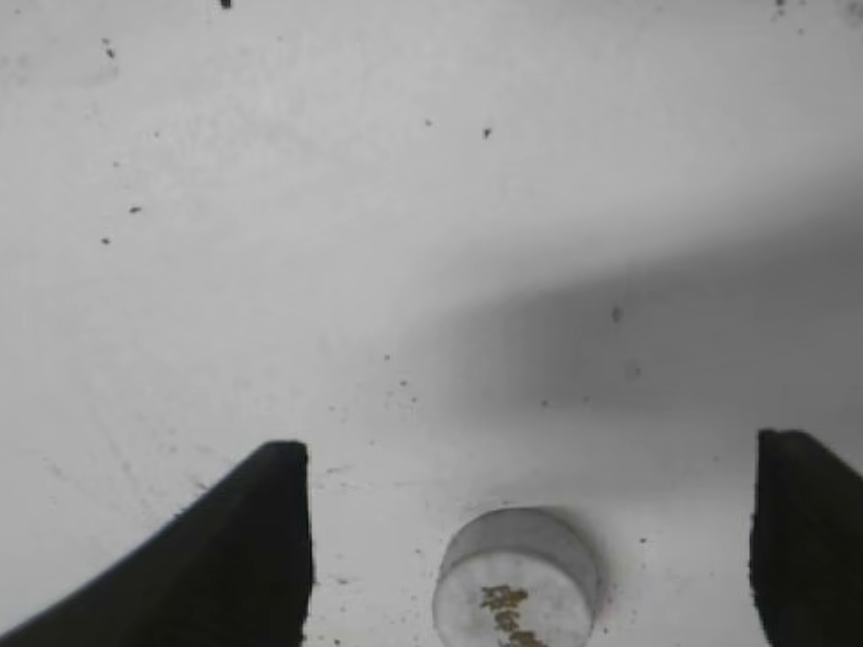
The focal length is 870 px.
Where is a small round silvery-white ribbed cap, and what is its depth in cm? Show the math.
Pixel: (516, 585)
Opposite edges: (441, 576), (594, 613)
Apparent size = √((594 − 441)² + (613 − 576)²) = 157 px
Physical size ≈ 2.8 cm
Distance = focal length × physical size ÷ apparent size = 870 × 2.8 ÷ 157 = 15.5 cm
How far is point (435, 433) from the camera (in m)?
0.16
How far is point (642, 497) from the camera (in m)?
0.16
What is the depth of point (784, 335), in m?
0.14
